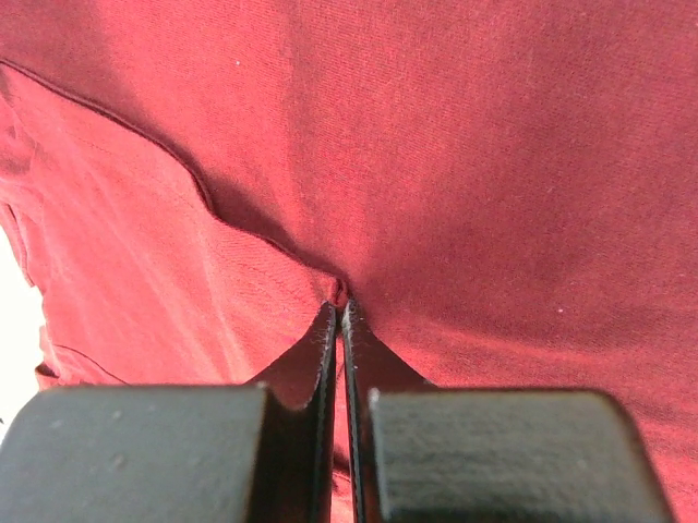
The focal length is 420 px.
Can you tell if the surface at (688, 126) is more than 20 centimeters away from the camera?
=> no
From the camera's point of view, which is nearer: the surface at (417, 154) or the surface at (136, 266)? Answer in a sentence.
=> Out of the surface at (417, 154) and the surface at (136, 266), closest to the camera is the surface at (417, 154).
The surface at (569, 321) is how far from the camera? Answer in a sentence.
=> The camera depth at the surface at (569, 321) is 11.4 centimeters.
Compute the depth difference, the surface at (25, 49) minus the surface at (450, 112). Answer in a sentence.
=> The extra depth of the surface at (25, 49) over the surface at (450, 112) is 8.3 centimeters.
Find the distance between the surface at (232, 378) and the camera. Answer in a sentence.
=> From the lens, the surface at (232, 378) is about 20.4 centimeters away.
